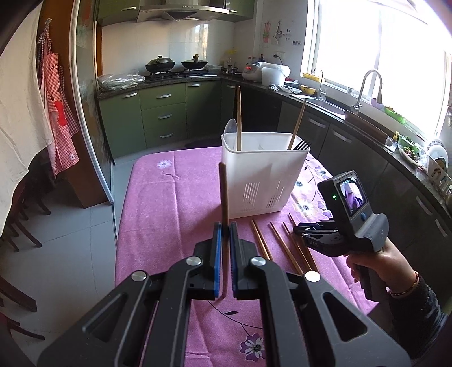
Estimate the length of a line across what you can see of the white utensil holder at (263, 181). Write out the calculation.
Physical size ≈ 16.7 cm
Edge pixels: (247, 216), (267, 132)
Size in pixels = √((267 - 247)² + (216 - 132)²) = 86 px
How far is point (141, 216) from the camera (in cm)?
33.0
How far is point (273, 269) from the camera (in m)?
0.071
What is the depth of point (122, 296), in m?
0.051
